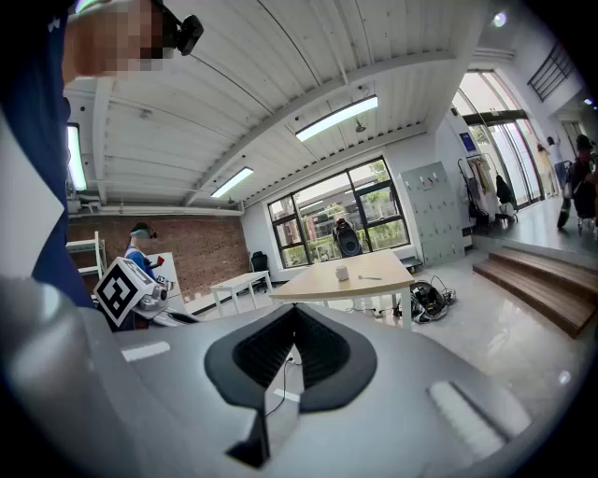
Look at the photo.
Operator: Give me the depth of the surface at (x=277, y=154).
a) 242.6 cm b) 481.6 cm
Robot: a
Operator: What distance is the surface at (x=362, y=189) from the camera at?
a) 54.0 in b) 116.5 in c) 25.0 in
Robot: b
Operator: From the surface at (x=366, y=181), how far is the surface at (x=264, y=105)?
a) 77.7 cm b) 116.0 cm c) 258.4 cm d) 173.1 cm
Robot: c
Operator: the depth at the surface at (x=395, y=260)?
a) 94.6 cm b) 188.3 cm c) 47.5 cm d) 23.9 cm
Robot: a
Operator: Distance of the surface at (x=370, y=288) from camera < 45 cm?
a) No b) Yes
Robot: a
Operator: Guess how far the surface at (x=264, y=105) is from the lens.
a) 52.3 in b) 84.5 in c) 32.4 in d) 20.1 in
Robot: a
